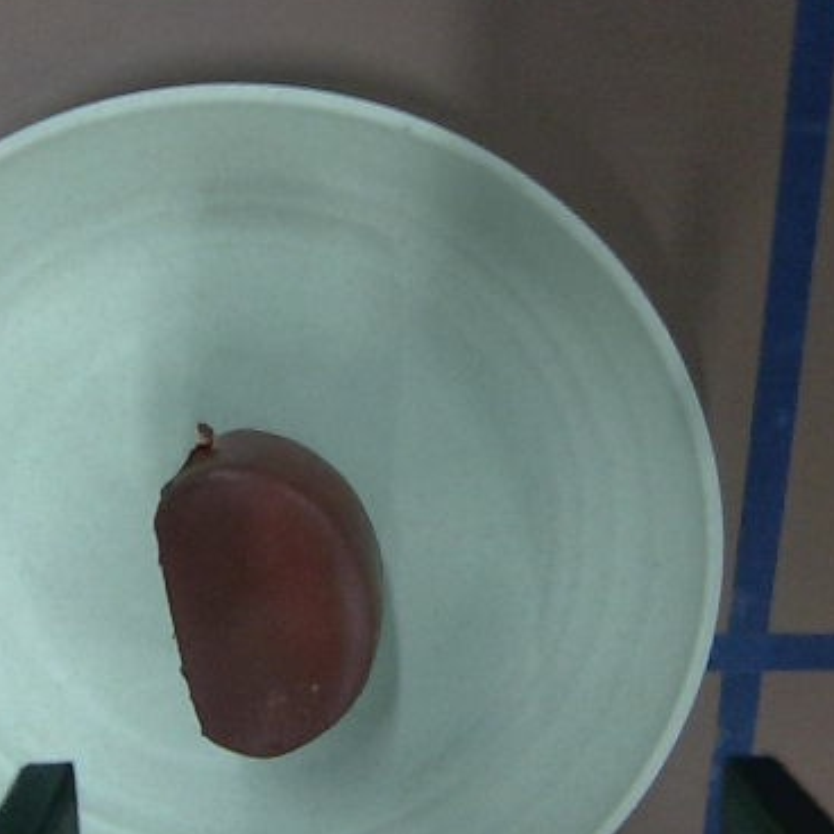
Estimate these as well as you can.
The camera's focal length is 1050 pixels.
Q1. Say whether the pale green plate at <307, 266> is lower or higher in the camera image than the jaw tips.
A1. higher

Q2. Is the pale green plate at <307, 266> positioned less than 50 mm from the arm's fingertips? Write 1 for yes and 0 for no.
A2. 0

